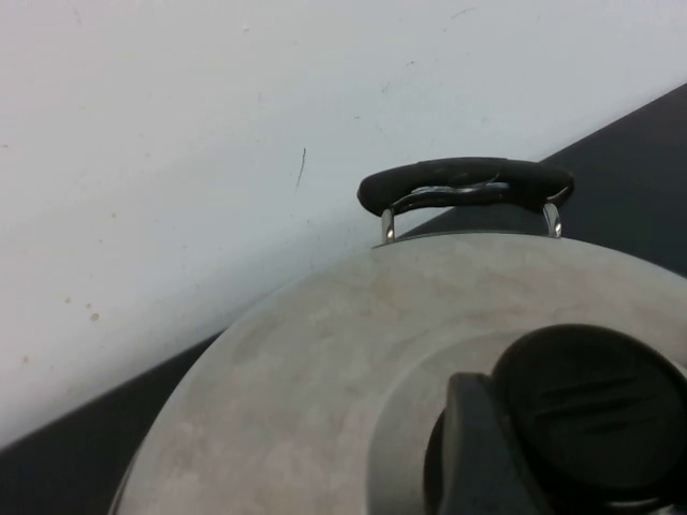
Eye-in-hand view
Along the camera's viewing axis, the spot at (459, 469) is 3 in out.
